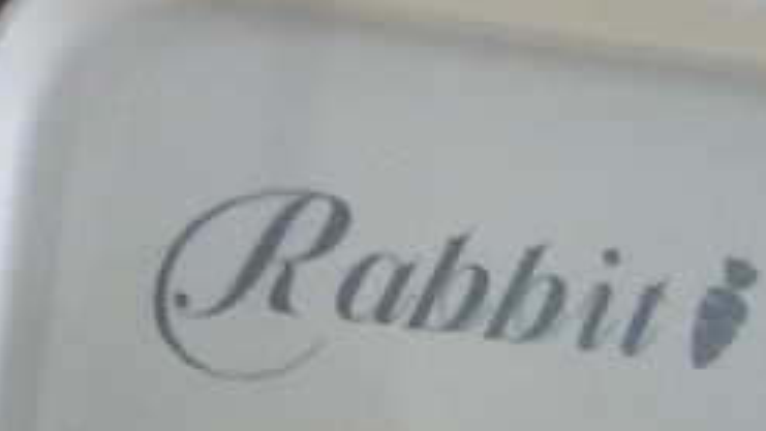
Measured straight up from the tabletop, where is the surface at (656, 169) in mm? 0
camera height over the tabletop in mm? 202
